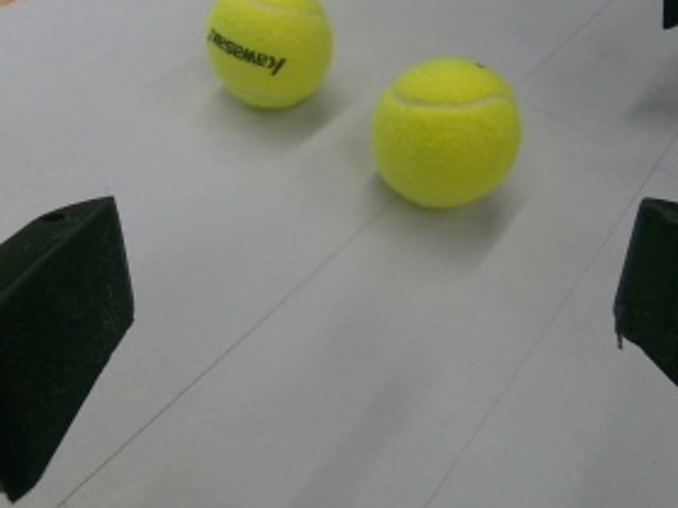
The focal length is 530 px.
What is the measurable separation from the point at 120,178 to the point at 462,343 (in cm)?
18.1

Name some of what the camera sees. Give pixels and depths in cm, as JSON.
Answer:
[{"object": "back ball", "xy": [268, 37], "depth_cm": 25.4}]

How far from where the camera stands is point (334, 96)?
31.3 centimetres

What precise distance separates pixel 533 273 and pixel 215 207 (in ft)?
0.50

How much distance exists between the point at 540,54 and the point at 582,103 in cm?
5.3

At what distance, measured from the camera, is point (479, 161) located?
0.715 feet

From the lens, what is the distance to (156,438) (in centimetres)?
18.3

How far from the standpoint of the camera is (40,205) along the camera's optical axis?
0.808 ft

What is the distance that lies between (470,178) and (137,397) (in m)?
0.16

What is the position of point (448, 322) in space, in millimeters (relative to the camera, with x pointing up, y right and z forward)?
(-29, 46, 221)

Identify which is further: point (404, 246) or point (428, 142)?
point (404, 246)

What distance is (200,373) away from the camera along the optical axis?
19.9 cm

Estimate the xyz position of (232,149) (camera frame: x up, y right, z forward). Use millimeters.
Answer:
(55, -56, 279)

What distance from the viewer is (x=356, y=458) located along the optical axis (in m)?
0.18

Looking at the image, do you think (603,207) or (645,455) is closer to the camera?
(645,455)

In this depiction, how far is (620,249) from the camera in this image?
252 mm

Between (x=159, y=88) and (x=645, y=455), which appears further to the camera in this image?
(x=159, y=88)

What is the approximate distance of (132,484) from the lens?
0.566ft
